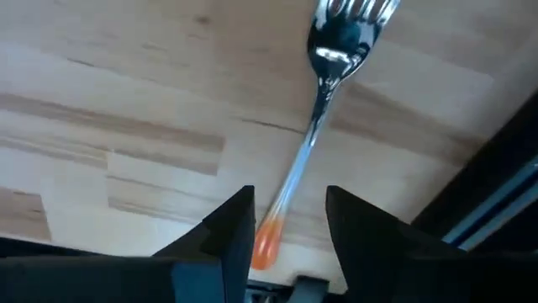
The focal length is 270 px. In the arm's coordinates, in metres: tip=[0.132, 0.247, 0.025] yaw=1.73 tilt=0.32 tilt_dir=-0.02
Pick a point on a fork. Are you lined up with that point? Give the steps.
Fork: pixel (313, 135)
Going straight down, the gripper lands at: (292, 146)
Error right in the picture ~ 0.010 m
Error up in the picture ~ 0.006 m
Picture right, in the arm's axes = (cos(yaw), sin(yaw)) = (cos(1.73), sin(1.73)) = (-0.159, 0.987)
Picture up, in the arm's axes = (-sin(yaw), cos(yaw)) = (-0.987, -0.159)
Move = error right * picture right + error up * picture up = 0.010 * (-0.159, 0.987) + 0.006 * (-0.987, -0.159) = (-0.008, 0.009) m
Target = tip + move = (0.132, 0.247) + (-0.008, 0.009) = (0.124, 0.256) m
Distance to move = sqrt((-0.008)**2 + 0.009**2) = 0.012 m
Lined up (within 0.02 m)? 0.012 < 0.02, so yes
